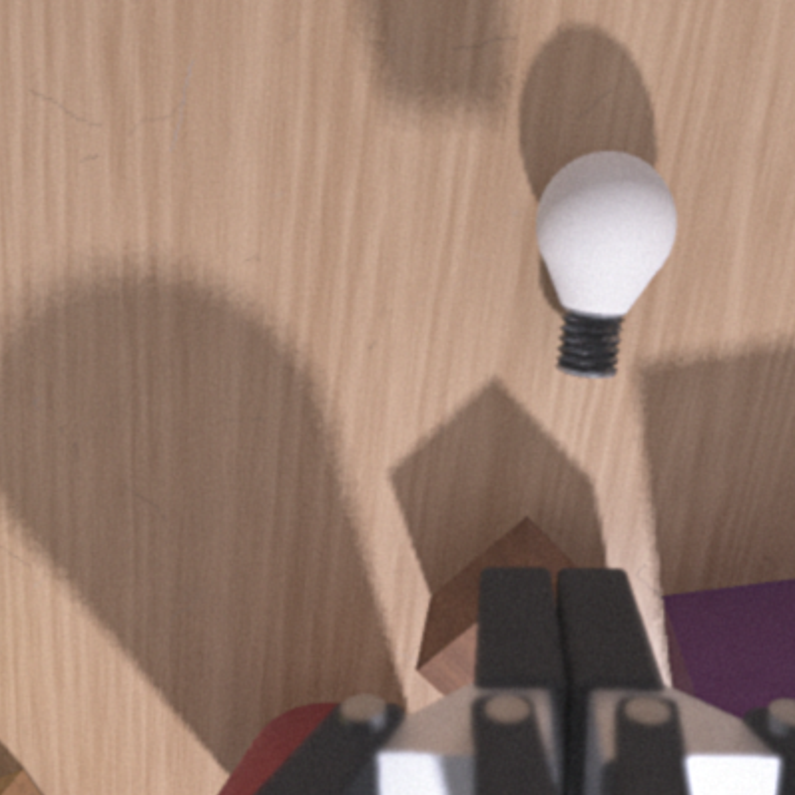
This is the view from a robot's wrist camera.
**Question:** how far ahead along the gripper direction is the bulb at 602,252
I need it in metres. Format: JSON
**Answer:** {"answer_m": 0.050}

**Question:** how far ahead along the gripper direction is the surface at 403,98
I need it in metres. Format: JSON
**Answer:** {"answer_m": 0.078}

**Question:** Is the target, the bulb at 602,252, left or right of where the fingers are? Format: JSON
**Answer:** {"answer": "right"}

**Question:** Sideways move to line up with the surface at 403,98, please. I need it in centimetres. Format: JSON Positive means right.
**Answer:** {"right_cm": -2.9}

